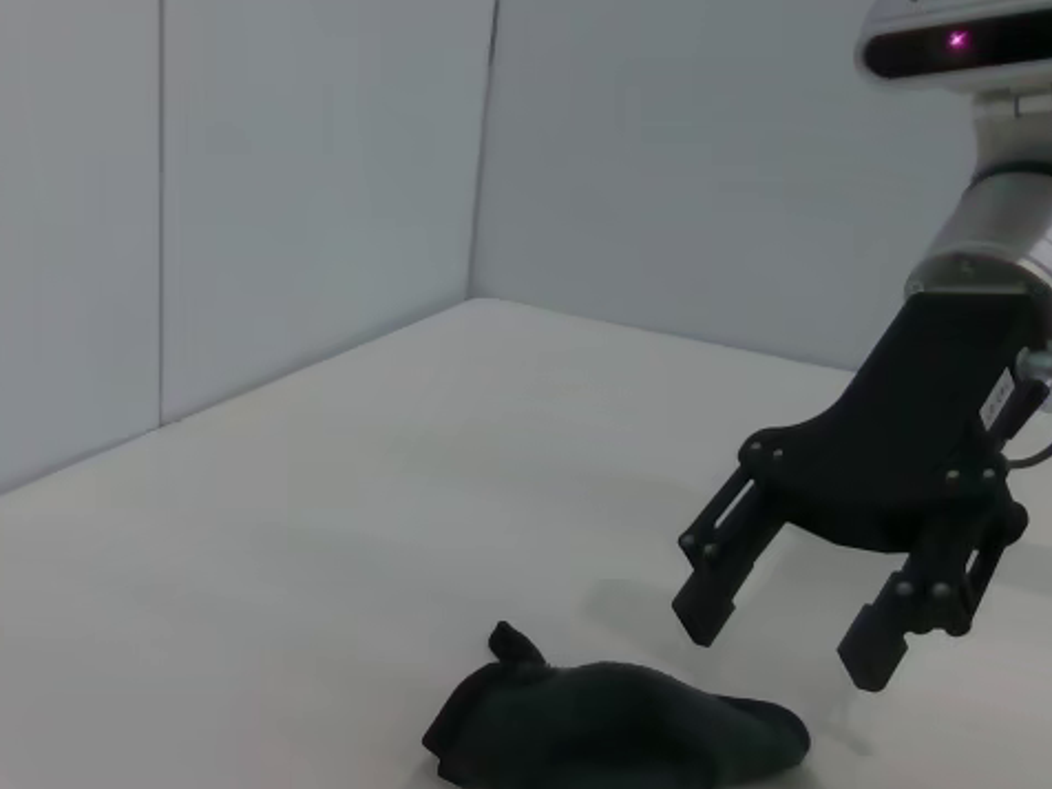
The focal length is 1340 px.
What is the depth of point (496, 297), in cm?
107.4
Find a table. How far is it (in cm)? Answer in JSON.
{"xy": [93, 783], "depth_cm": 46.9}
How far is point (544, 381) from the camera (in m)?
0.903
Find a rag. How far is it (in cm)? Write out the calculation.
Position in the image: (613, 743)
Edge pixels: (450, 700), (738, 786)
Size in the image = √((738 - 450)² + (786 - 700)²) = 301 px
True size ≈ 11.2 cm
Depth = focal length · true size / size in the image = 1340 · 11.2 / 301 = 49.9 cm
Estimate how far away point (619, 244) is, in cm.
100.5
